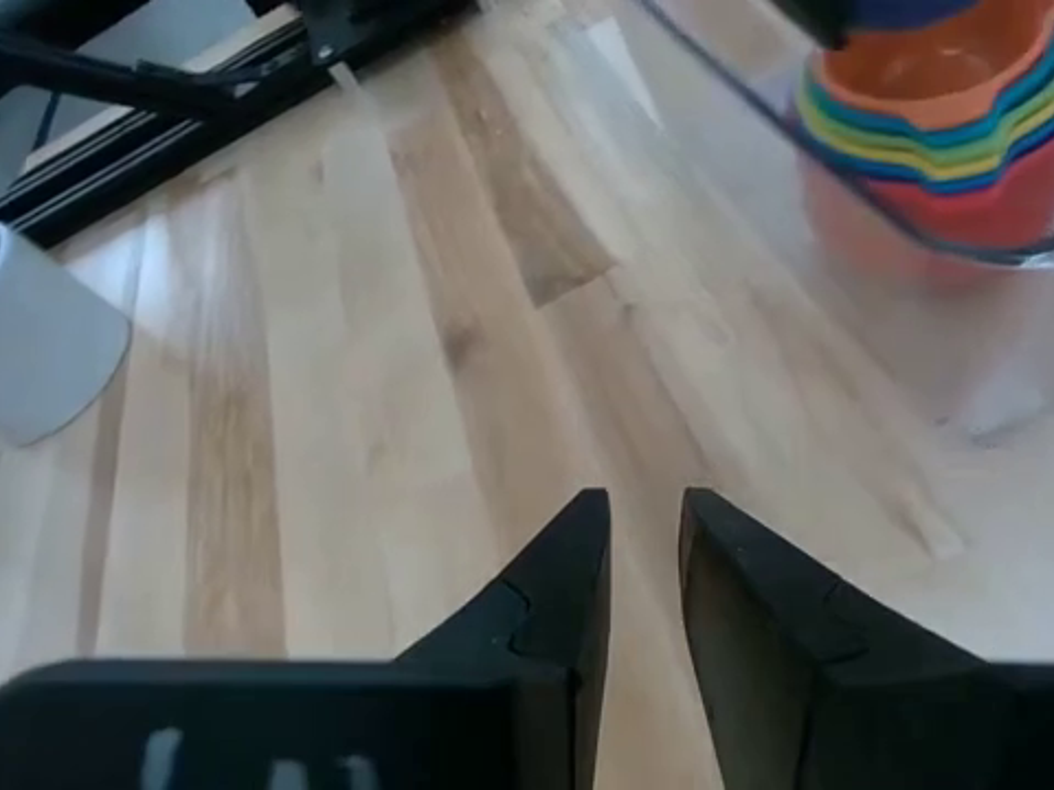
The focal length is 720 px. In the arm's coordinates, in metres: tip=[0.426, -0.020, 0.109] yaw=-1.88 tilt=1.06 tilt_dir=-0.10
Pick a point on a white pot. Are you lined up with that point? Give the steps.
White pot: at (7, 369)
Spot straight below the gripper: (765, 707)
Gap right in the picture ≈ -0.331 m
Gap up in the picture ≈ 0.172 m
Picture right, in the arm's axes = (cos(yaw), sin(yaw)) = (cos(-1.88), sin(-1.88)) = (-0.304, -0.953)
Picture up, in the arm's axes = (-sin(yaw), cos(yaw)) = (0.953, -0.304)
Move = gap right × picture right + gap up × picture up = -0.331 × (-0.304, -0.953) + 0.172 × (0.953, -0.304) = (0.265, 0.263) m
New position = tip + move = (0.426, -0.020) + (0.265, 0.263) = (0.691, 0.243) m
Distance to move = √(0.265² + 0.263²) = 0.373 m
Lined up (within 0.02 m)? 0.373 ≥ 0.02, so no
